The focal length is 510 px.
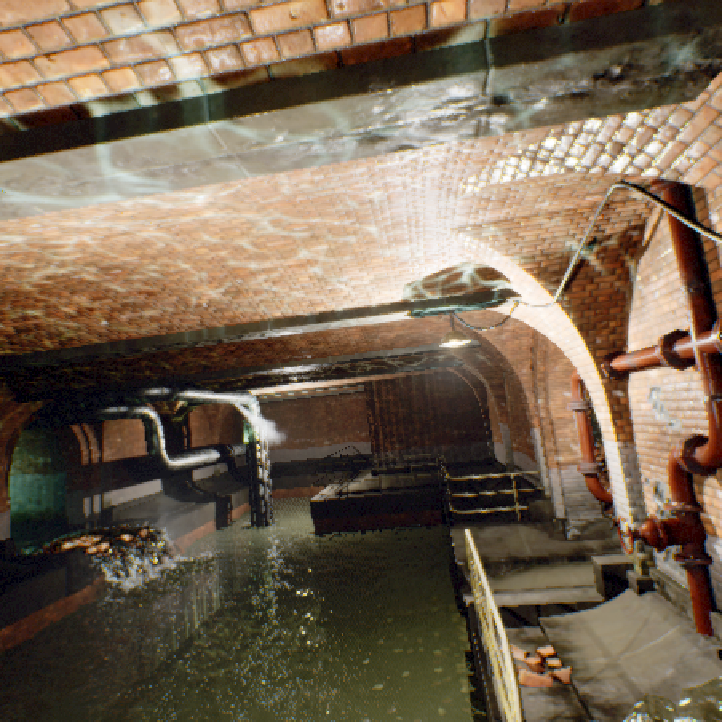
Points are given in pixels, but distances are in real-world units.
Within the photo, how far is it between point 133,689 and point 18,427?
8381 mm

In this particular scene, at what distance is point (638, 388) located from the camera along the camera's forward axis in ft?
20.7

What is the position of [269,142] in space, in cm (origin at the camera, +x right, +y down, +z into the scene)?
(-45, -108, 247)

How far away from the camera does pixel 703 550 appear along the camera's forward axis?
17.1 feet

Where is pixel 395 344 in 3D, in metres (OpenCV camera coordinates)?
(0.78, -0.40, 11.85)

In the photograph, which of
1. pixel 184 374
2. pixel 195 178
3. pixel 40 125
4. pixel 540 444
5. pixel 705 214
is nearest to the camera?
pixel 40 125

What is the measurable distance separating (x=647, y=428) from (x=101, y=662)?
1491 centimetres

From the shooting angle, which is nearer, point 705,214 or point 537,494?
point 705,214

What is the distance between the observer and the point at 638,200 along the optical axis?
16.8 feet

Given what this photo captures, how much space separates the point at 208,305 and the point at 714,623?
6.54 meters

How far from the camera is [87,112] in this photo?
7.58 ft

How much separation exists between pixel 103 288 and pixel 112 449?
14.6 metres

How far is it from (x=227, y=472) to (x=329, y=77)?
96.2ft

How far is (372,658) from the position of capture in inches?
680

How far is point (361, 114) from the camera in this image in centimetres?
233

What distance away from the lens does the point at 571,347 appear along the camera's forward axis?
281 inches

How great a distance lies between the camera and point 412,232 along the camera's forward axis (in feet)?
17.5

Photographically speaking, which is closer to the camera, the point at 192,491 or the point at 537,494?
the point at 537,494

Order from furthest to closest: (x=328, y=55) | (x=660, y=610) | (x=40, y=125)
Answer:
(x=660, y=610)
(x=40, y=125)
(x=328, y=55)

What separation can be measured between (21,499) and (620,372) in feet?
66.0

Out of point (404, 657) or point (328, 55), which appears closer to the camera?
point (328, 55)

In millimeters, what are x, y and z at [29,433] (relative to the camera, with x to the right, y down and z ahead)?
(-11933, 2591, 18154)

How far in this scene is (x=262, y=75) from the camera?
7.25 ft
